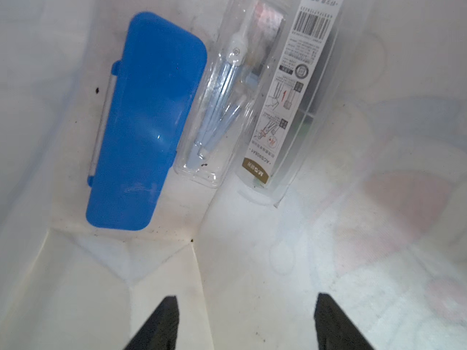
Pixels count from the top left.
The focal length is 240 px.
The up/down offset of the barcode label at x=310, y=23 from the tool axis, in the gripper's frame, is 10.0 centimetres up.
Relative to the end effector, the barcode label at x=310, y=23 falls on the right.
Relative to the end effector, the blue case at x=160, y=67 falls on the left.
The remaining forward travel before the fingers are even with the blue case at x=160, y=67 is 13.7 centimetres.
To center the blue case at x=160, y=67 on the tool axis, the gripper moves 6.1 centimetres left and 7.4 centimetres up.
